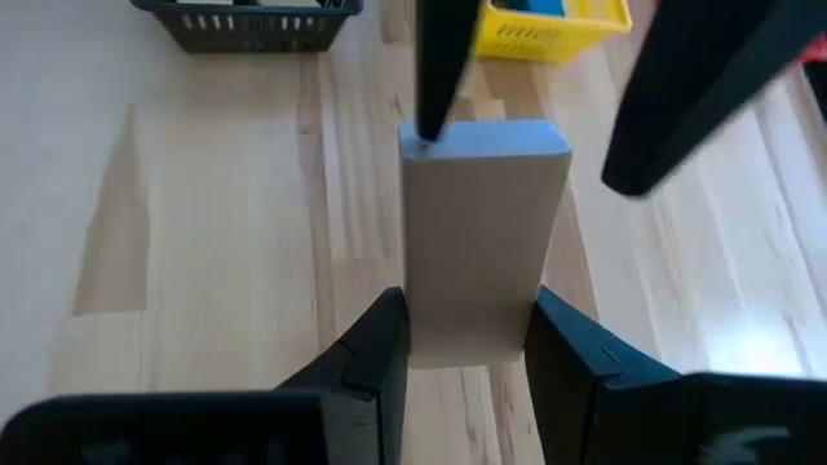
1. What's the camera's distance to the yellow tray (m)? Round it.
0.29
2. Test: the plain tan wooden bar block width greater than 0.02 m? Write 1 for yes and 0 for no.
1
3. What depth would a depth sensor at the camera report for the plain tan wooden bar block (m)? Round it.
0.08
